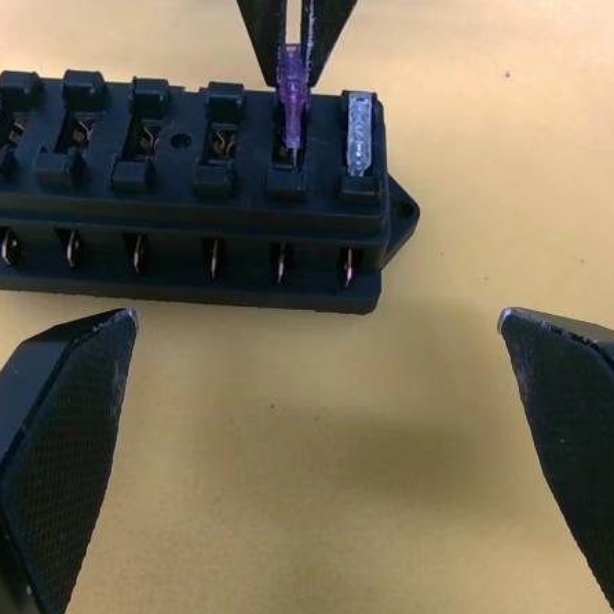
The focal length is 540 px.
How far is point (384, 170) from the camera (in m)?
0.111
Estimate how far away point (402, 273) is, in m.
0.130
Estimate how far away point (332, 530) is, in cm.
10.2
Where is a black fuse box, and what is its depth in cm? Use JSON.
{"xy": [145, 187], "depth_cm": 10.7}
